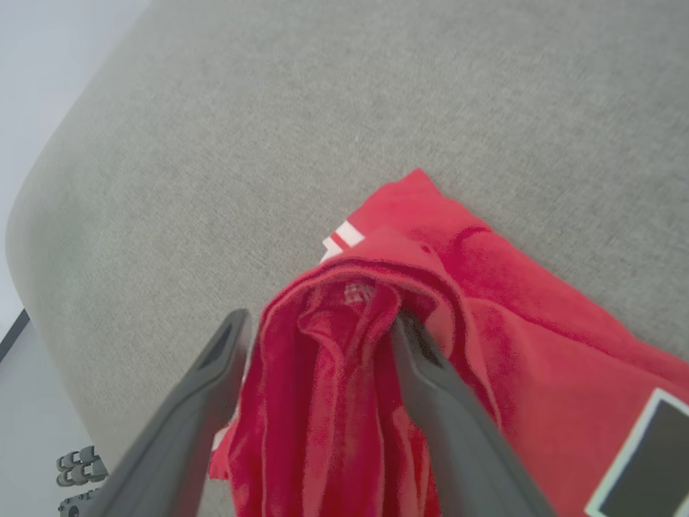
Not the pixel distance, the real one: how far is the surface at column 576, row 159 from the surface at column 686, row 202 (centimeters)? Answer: 4.4 cm
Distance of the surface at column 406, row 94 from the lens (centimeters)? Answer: 21.7 cm
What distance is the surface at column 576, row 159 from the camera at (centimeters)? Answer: 17.1 cm
